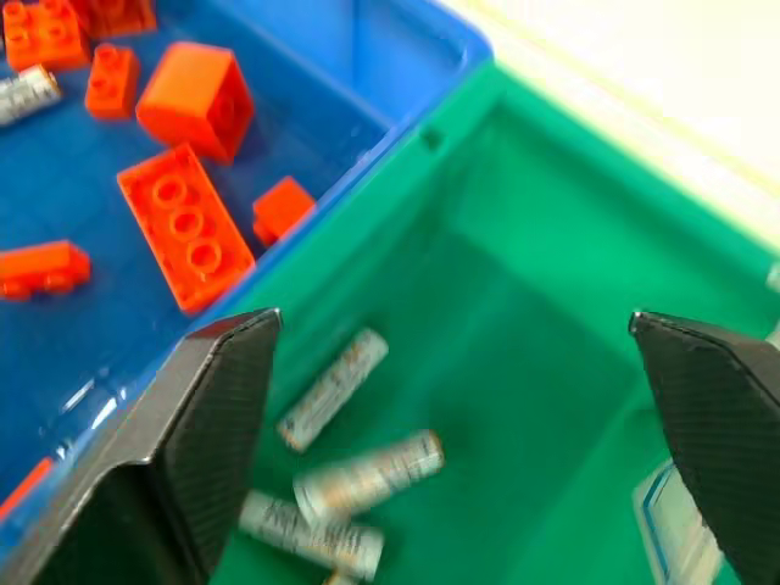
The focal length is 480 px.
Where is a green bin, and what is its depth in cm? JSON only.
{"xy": [502, 246], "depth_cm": 19.7}
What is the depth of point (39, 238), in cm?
19.9
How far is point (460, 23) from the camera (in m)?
0.152
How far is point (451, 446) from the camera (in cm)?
17.9
